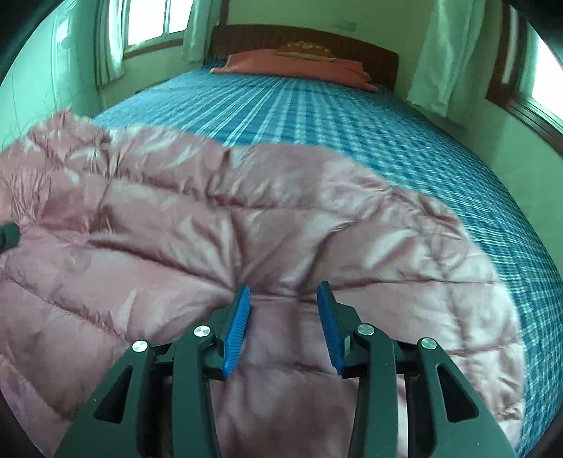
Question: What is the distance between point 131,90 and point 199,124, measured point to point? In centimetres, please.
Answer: 229.3 cm

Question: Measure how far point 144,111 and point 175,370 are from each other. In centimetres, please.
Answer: 64.6 cm

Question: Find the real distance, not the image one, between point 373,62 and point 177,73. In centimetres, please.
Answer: 171.8 cm

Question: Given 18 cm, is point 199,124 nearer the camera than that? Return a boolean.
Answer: False

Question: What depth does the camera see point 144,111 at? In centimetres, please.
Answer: 42.7 cm

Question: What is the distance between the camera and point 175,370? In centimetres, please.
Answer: 5.2 cm

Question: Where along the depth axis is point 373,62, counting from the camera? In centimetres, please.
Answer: 121.7 cm

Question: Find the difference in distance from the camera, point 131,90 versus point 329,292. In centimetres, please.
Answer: 134.9 cm

